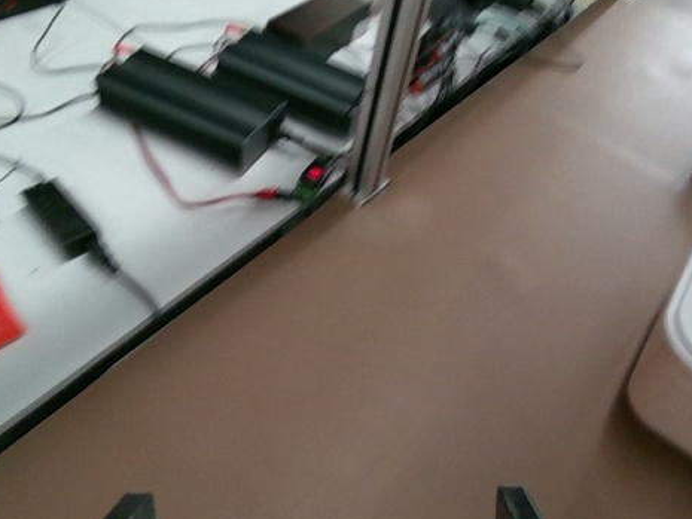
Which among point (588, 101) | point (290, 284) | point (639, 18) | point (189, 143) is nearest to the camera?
point (290, 284)

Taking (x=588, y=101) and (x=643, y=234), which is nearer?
(x=643, y=234)

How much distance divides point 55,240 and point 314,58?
49.6 cm

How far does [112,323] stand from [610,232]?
2.352 feet

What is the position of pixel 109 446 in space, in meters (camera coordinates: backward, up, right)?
(-0.547, -0.179, -0.225)

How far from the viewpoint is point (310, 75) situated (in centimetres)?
90.9

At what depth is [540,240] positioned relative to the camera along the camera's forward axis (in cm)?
84.0

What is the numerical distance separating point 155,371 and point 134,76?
0.46m

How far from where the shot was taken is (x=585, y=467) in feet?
1.99

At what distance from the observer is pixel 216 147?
0.81 m

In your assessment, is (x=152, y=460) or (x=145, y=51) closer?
(x=152, y=460)

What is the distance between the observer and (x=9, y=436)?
54.3cm

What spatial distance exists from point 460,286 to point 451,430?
210 mm

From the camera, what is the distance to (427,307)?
28.48 inches

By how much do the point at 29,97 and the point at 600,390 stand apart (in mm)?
884

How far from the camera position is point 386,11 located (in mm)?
623

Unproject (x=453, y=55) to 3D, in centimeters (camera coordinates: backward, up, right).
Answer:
(-109.8, 38.5, 20.3)

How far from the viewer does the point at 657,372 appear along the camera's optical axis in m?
0.58

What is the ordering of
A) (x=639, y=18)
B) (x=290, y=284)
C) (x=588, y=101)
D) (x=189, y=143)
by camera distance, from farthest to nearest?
(x=639, y=18), (x=588, y=101), (x=189, y=143), (x=290, y=284)

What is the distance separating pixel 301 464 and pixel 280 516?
0.05 meters

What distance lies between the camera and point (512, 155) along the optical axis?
97.0 centimetres

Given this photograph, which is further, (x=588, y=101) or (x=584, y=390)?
(x=588, y=101)

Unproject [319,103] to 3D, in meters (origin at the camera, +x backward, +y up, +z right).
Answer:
(-0.872, 0.232, -0.039)
